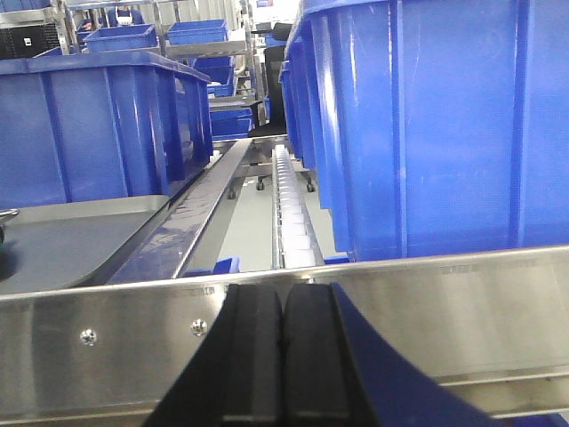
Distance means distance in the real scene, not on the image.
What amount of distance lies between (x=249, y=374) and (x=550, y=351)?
0.719 feet

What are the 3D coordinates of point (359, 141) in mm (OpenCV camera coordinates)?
(45, -34, 259)

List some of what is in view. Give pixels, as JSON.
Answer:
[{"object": "tray", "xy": [62, 241]}]

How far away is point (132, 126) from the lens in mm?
459

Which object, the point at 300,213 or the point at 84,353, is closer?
the point at 84,353

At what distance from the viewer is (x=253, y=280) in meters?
0.227

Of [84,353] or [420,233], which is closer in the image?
[84,353]

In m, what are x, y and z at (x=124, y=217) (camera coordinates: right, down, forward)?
(-0.158, 0.019, 0.444)

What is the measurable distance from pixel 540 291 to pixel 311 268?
0.407 ft

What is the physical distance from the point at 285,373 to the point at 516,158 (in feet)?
0.745

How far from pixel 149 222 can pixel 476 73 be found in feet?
1.002

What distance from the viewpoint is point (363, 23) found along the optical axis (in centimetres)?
23.9

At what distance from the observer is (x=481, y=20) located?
236mm

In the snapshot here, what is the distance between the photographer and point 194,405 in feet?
0.221

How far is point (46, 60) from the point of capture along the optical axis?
1.424ft

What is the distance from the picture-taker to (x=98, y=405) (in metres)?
0.233

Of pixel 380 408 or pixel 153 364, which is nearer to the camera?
pixel 380 408

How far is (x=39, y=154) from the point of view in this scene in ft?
1.528
